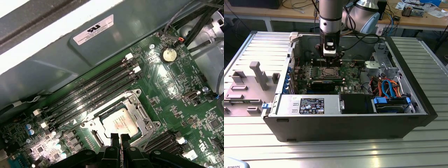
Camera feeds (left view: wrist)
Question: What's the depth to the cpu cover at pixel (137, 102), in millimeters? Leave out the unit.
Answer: 198

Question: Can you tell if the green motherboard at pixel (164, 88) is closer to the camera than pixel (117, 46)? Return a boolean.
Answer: False

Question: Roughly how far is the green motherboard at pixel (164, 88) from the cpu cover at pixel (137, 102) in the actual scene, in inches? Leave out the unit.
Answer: 1.8

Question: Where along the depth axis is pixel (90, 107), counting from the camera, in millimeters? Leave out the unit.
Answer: 202

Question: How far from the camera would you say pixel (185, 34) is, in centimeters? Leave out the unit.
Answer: 21.8

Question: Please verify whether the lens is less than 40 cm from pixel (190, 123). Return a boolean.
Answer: True

